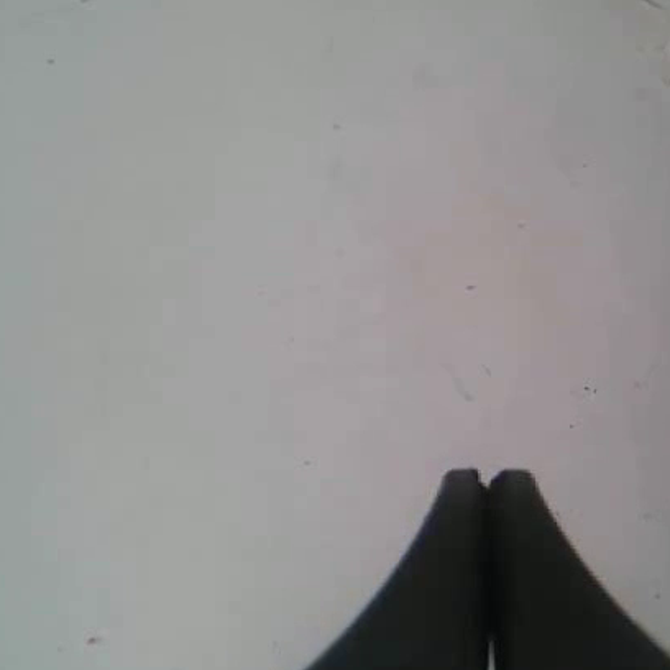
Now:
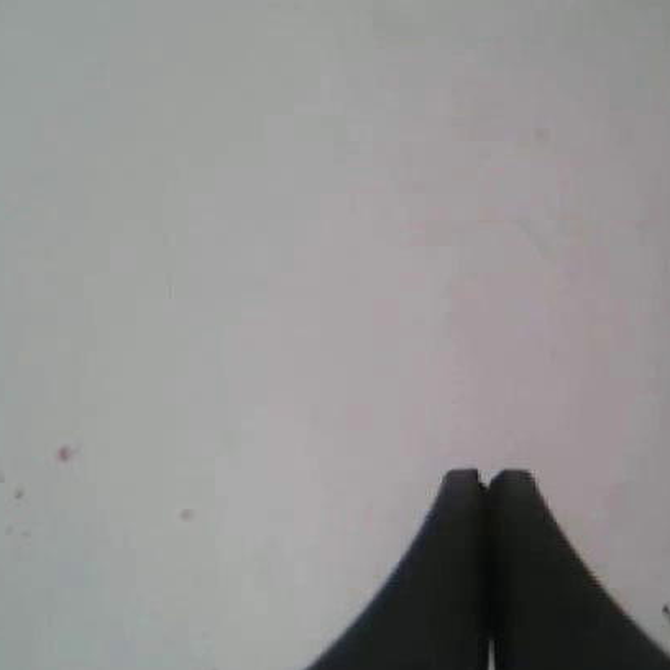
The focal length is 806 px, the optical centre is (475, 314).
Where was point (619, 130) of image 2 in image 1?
[537, 289]
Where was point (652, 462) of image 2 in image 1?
hidden
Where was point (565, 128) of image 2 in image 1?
[489, 282]
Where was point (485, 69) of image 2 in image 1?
[421, 221]
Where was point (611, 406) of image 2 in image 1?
hidden
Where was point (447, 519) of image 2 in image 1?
on the gripper
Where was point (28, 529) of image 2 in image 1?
out of view
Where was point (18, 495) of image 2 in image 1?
out of view
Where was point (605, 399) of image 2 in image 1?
hidden
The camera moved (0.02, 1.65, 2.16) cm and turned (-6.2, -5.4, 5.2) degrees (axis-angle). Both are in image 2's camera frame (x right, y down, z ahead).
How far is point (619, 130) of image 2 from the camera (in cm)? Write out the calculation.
Match in image 1: (537, 289)
Lens distortion: small
With the camera's turn undone = (537, 289) rotated by (6.2, 5.4, -5.2) degrees = (609, 191)
Disparity in y = 191 - 130 = 61 px
Pixels from centre = 191 - 314 = -123 px
Depth = (focal length · move down - pixels from centre · move ahead) / disparity = (806 · 1.65 - (-123) · 2.16) / 61 = (1329.9 - (-265.68)) / 61 = 1595.58 / 61 = 26.2 cm
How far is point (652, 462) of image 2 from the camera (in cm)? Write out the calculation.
Match in image 1: hidden, so can't triangulate
Depth ≈ 24.4 cm
